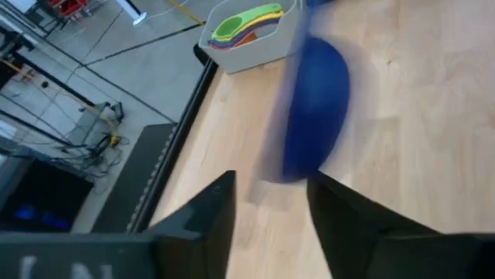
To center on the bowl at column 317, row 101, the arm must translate right.
